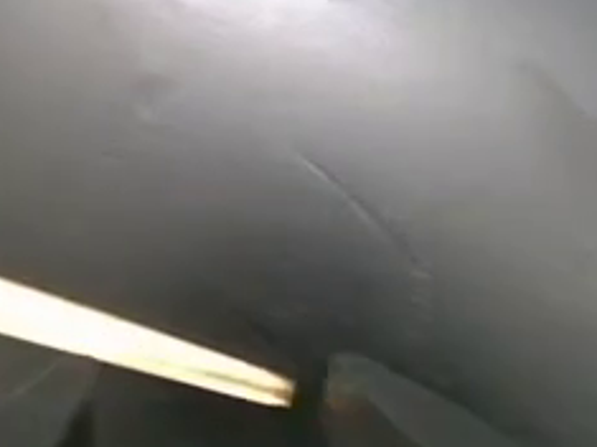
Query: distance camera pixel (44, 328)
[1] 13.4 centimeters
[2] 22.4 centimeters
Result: [1] 13.4 centimeters
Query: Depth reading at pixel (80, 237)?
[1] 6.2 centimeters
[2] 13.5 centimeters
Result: [2] 13.5 centimeters
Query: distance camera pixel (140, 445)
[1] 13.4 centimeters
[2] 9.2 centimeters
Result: [1] 13.4 centimeters
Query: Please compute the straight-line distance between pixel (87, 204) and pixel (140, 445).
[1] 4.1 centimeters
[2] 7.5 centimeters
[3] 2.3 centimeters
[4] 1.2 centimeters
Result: [1] 4.1 centimeters
